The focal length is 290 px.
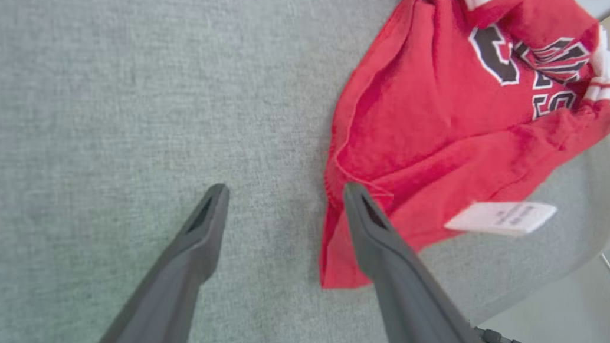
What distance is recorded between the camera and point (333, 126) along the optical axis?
0.438 ft

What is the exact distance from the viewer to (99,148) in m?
0.09

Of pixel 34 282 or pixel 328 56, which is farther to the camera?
pixel 328 56

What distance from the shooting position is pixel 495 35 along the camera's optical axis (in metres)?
0.18

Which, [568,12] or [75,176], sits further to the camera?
[568,12]

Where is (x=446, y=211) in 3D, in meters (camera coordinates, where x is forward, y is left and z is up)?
(0.145, -0.066, -0.019)

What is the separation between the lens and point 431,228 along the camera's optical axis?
142 millimetres

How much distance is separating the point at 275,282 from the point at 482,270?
13.6 cm

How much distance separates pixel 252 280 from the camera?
0.11 meters

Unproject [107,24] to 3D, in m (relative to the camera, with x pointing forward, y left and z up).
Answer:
(0.095, 0.071, 0.053)

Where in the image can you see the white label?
(499, 217)

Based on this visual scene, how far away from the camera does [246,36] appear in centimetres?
12.0

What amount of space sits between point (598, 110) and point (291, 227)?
0.26 meters

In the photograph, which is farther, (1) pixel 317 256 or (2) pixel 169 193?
(1) pixel 317 256

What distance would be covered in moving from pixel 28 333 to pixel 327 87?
0.453ft

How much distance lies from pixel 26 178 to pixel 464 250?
0.20m

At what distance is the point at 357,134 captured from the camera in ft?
0.44

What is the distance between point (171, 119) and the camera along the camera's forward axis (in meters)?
0.10
